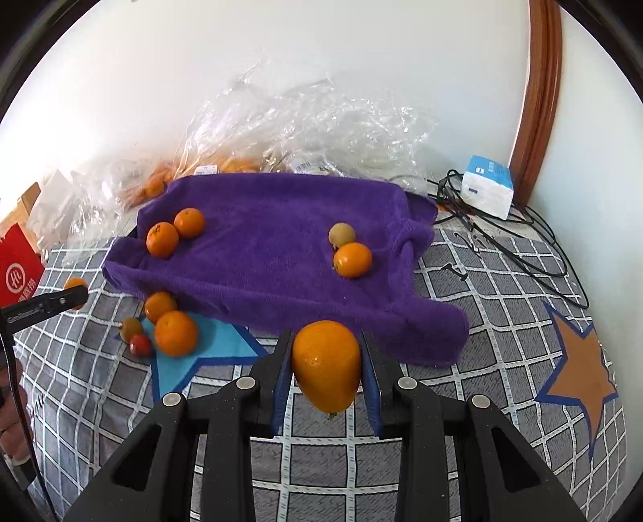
Query: Looking at this photo, what's the depth of the spot at pixel (143, 341)? Report lengths in centimetres.
Result: Its depth is about 16.6 centimetres.
Query: Looking at this photo, what's the depth of the spot at pixel (456, 329)? Report lengths in centimetres.
Result: Its depth is about 16.3 centimetres.
Query: Looking at this photo, what's the depth of the spot at pixel (166, 156)? Report lengths in centimetres.
Result: Its depth is about 41.4 centimetres.
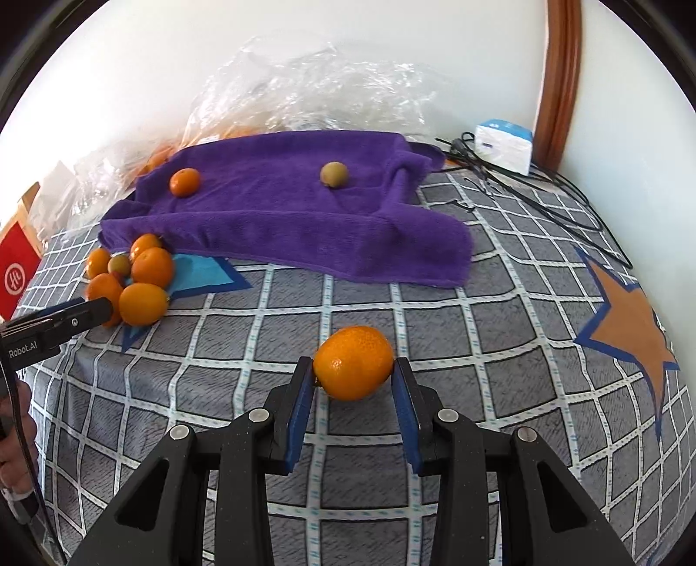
Query: Looking at this photo, what's the depth of the spot at pixel (517, 128)? Report lengths in centimetres.
Result: Its depth is about 30.3 centimetres.
Query: Looking at this photo, what's the depth of the spot at pixel (309, 199)? Report lengths in centimetres.
Result: Its depth is about 23.3 centimetres.
Query: Looking at this photo, what's the depth of the spot at pixel (294, 286)? Report lengths in centimetres.
Result: Its depth is about 17.5 centimetres.
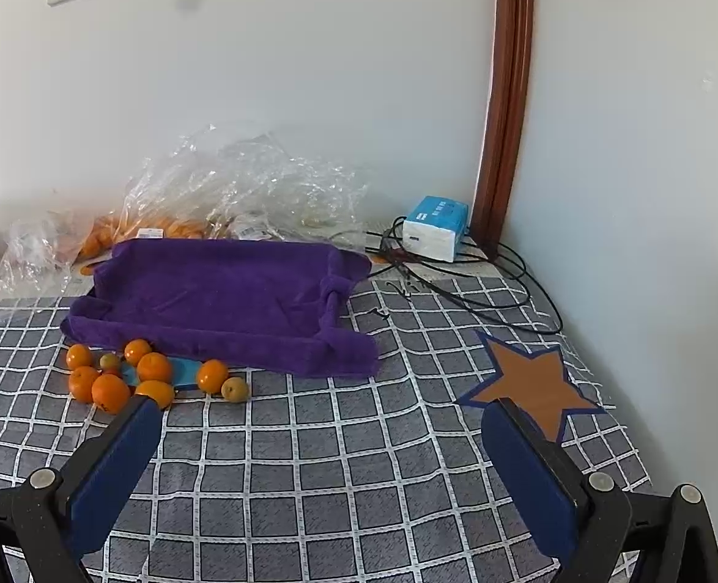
Query: Looking at this photo, what's the depth of the spot at pixel (558, 182)? Report lengths in centimetres.
Result: Its depth is about 54.5 centimetres.
Query: Looking at this photo, what's the depth of the spot at pixel (226, 387)? Report lengths in centimetres.
Result: Its depth is about 34.3 centimetres.
Query: Looking at this photo, what's the depth of the spot at pixel (587, 90)? Report lengths in centimetres.
Result: Its depth is about 43.0 centimetres.
